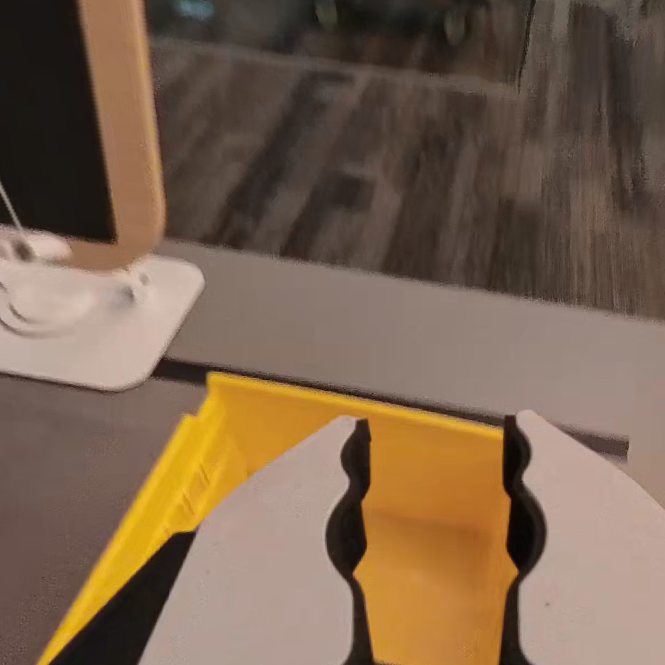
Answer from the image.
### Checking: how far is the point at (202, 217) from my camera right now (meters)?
2.053 m

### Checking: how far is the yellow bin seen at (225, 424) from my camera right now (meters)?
0.406 m

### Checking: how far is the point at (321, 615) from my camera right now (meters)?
0.075 m

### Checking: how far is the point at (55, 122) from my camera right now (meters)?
0.409 m

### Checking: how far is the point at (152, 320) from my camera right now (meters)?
0.585 m

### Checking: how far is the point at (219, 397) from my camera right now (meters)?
0.396 m

